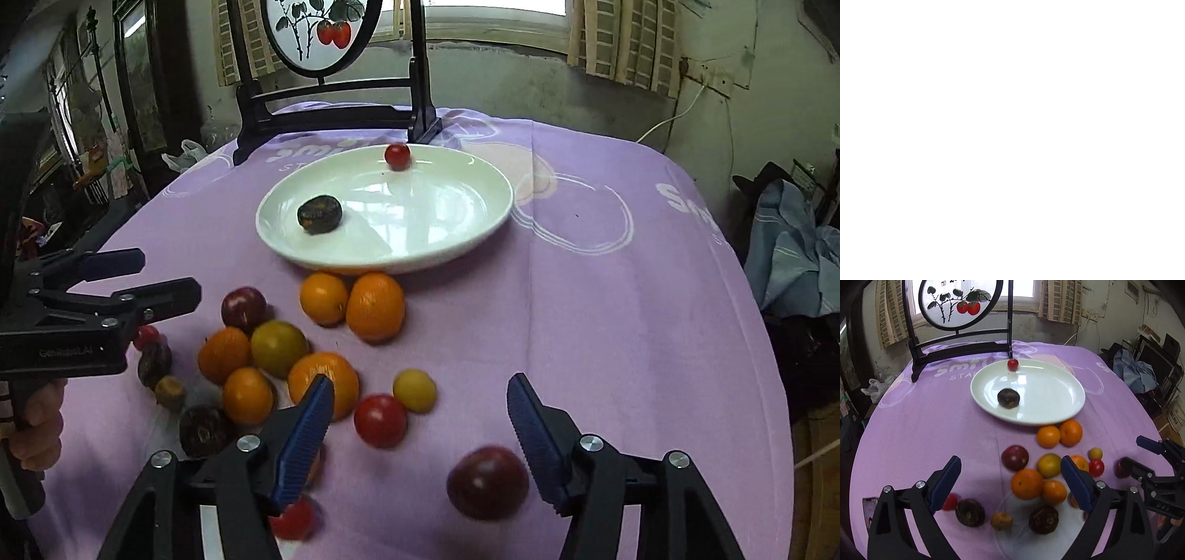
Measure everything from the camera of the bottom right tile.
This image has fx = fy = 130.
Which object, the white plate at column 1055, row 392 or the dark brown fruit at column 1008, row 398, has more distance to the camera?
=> The white plate
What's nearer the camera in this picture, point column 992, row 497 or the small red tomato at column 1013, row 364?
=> Point column 992, row 497
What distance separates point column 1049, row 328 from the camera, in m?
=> Around 0.849 meters
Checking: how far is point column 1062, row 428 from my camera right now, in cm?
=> Around 21.1 centimeters
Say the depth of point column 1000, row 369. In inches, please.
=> Around 13.5 inches
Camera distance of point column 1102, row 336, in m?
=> Around 0.848 meters
